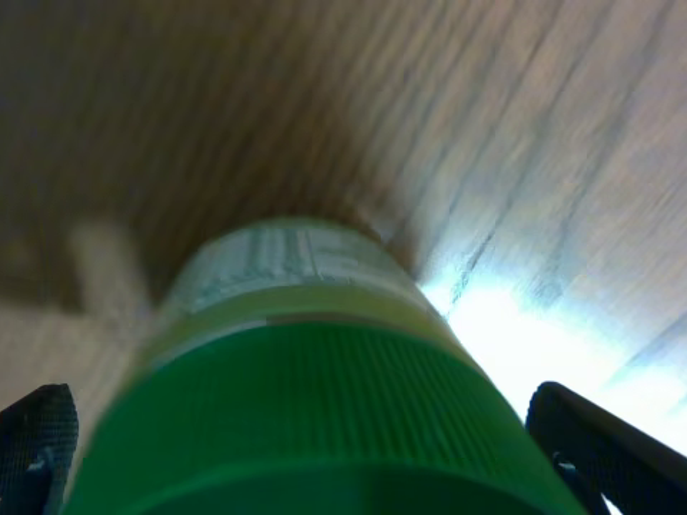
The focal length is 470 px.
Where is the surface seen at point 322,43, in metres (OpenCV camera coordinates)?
(-0.005, -0.049, 0.106)

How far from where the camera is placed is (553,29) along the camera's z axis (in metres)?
0.113

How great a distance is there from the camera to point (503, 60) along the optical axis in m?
0.114

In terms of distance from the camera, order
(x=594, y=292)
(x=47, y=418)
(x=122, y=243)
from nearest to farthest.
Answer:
(x=47, y=418), (x=122, y=243), (x=594, y=292)

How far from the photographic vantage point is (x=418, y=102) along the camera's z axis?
0.114 m

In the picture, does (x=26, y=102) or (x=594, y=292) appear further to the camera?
(x=594, y=292)

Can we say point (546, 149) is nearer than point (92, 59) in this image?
No

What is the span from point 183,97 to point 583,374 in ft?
0.450

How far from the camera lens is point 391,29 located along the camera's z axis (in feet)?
0.353

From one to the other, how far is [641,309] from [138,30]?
0.154 metres

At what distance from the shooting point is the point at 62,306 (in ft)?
0.379

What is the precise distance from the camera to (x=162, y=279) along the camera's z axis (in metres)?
0.117

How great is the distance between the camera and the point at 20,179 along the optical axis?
104 mm

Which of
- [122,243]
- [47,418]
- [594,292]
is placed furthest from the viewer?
[594,292]

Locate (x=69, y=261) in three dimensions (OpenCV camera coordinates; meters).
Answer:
(-0.069, 0.001, 0.112)

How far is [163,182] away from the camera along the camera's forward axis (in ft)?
0.361

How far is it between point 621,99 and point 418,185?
0.181ft

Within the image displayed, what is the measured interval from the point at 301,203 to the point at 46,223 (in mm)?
63

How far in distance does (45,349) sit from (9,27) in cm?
7.9

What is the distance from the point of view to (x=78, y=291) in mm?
115

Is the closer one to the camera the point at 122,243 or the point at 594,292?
the point at 122,243

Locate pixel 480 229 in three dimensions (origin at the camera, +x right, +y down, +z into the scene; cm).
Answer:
(3.6, -0.7, 12.6)

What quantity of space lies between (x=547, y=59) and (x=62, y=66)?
0.372 ft
